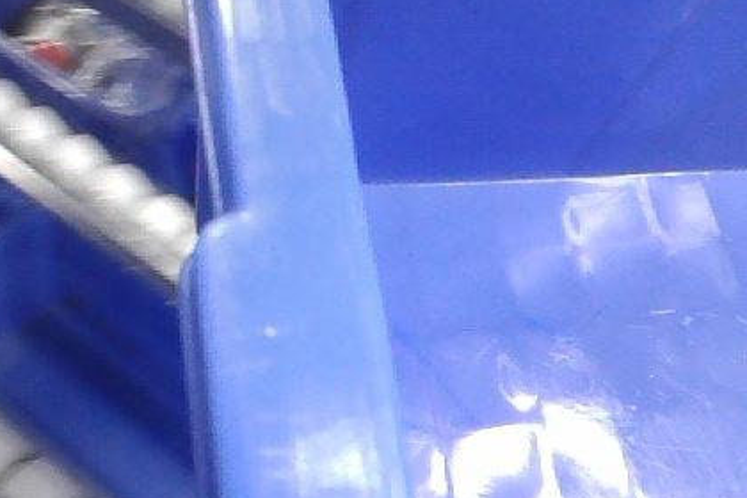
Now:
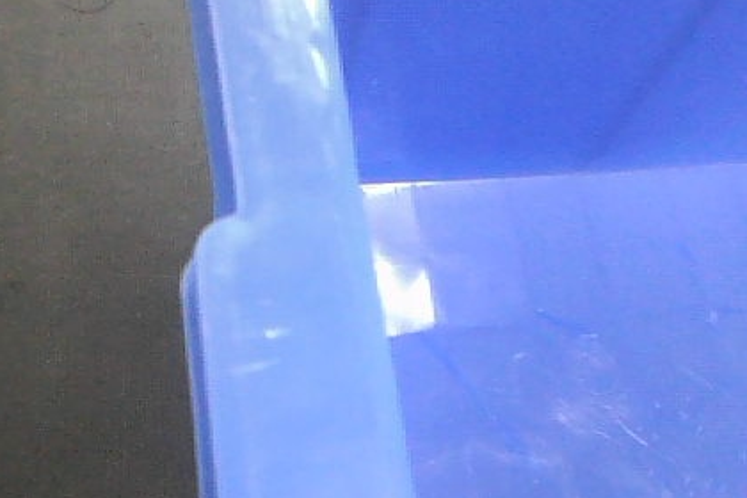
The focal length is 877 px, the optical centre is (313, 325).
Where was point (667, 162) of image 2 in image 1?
[663, 165]
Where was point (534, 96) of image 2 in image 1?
[534, 96]
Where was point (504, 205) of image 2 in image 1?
[502, 205]
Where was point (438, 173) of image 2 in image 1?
[436, 173]
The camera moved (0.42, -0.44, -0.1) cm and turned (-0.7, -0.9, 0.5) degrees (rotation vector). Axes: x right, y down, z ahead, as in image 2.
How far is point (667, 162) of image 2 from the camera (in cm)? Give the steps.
In image 1: (663, 165)
Lens distortion: small
Without the rotation = (663, 165) rotated by (0.7, 0.9, -0.5) degrees = (678, 150)
Disparity in y = 150 − 162 = -12 px
Pixels from centre = 150 − 325 = -175 px
Depth = (focal length × move down − pixels from centre × move ahead) / disparity = (877 × (-0.44) − (-175) × (-0.1)) / (-12) = (-385.88 − 17.5) / (-12) = -403.38 / (-12) = 33.6 cm
